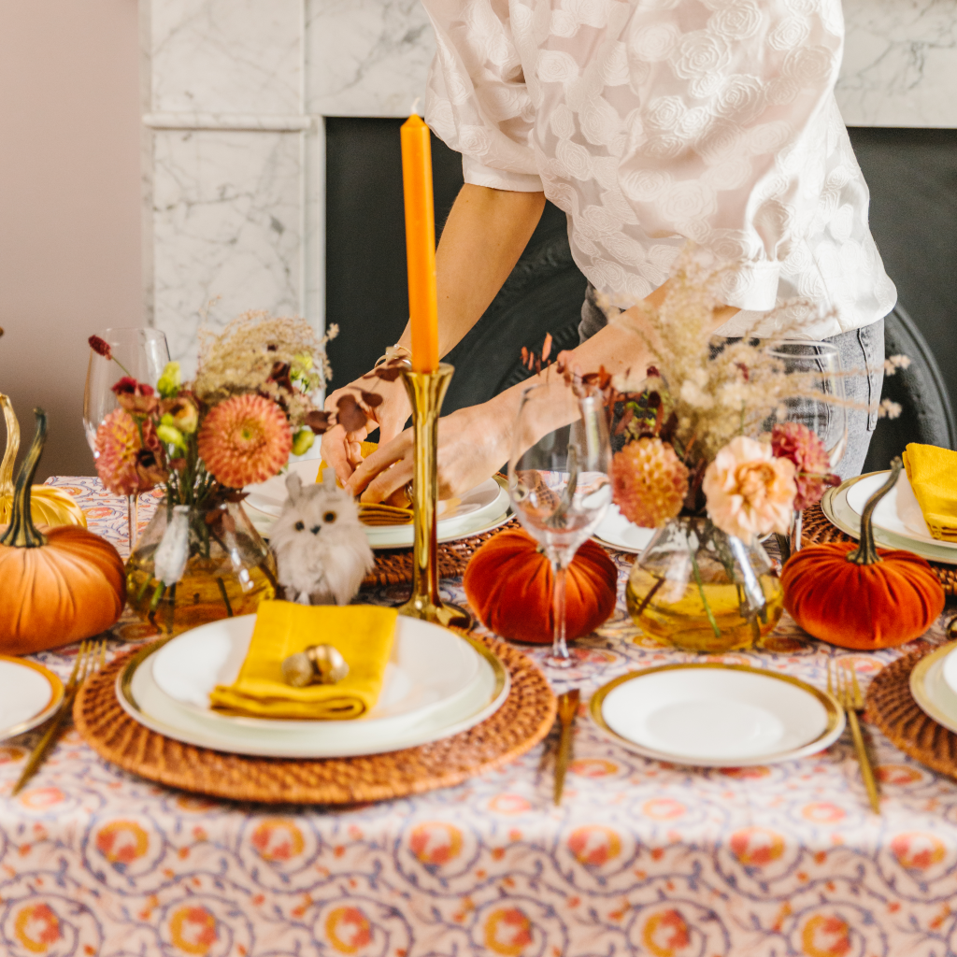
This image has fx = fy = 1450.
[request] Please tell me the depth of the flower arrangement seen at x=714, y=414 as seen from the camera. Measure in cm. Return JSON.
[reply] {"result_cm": 119.0}
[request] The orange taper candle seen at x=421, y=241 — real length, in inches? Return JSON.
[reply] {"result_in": 8.3}
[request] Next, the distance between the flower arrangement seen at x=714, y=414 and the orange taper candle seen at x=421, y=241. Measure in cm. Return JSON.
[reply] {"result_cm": 27.8}
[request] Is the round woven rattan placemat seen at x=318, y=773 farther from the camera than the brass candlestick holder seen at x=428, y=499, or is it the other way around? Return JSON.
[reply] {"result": "brass candlestick holder"}
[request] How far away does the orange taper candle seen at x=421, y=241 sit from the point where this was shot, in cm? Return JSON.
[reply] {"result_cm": 119.0}
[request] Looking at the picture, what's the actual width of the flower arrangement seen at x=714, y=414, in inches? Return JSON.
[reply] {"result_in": 9.9}
